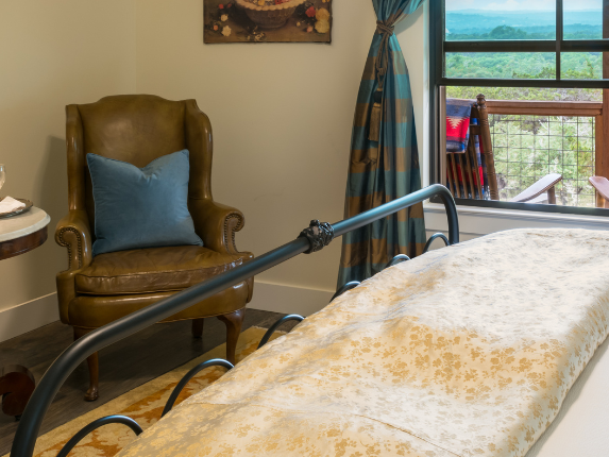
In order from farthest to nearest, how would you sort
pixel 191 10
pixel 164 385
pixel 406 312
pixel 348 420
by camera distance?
1. pixel 191 10
2. pixel 164 385
3. pixel 406 312
4. pixel 348 420

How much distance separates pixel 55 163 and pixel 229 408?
10.0 ft

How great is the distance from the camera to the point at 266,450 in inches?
47.5

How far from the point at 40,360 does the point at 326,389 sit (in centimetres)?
256

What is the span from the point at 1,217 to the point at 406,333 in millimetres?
1922

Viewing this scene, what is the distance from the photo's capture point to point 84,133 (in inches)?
150

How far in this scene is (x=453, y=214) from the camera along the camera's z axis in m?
2.76

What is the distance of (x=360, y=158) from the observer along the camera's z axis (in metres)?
3.87

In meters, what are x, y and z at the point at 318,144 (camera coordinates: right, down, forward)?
(0.07, -0.42, 4.18)

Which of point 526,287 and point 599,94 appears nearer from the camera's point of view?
point 526,287

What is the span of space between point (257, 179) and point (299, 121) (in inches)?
15.3

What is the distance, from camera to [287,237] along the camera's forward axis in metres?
4.34

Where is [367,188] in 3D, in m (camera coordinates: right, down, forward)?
(0.29, -0.19, 3.90)

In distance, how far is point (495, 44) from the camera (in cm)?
379

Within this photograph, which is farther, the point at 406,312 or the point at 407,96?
the point at 407,96

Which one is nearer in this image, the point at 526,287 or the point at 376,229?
the point at 526,287

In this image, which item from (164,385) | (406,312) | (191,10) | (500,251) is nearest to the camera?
(406,312)

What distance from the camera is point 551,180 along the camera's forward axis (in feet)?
12.5

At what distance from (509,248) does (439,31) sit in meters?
1.87

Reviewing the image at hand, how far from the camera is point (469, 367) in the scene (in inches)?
60.9

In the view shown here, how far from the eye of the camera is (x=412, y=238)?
150 inches

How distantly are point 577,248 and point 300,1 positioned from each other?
7.32ft

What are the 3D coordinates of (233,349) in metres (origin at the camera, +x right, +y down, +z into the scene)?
(-0.29, 0.48, 3.54)
